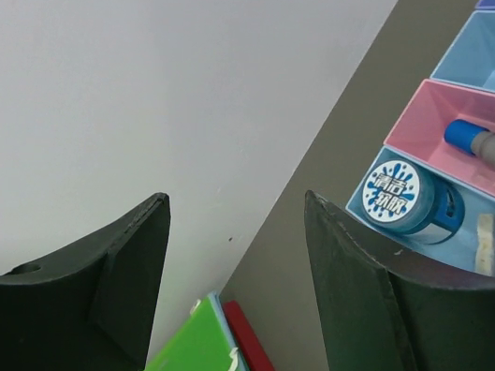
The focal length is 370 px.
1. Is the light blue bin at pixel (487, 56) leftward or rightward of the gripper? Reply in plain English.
Compared with the jaws, the light blue bin at pixel (487, 56) is off to the right.
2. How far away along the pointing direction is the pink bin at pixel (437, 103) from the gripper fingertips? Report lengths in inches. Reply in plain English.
Along the tool axis, the pink bin at pixel (437, 103) sits beyond the tool tip by 7.5 inches.
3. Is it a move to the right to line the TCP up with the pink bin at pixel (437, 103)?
yes
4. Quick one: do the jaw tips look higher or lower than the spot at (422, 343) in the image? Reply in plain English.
In the image, the jaw tips appear higher than the spot at (422, 343).
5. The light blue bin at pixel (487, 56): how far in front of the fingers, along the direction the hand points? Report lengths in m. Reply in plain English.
The approach-axis offset between the TCP and the light blue bin at pixel (487, 56) is 0.227 meters.
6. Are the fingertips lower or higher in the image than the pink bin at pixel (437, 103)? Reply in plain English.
In the image, the fingertips appear lower than the pink bin at pixel (437, 103).
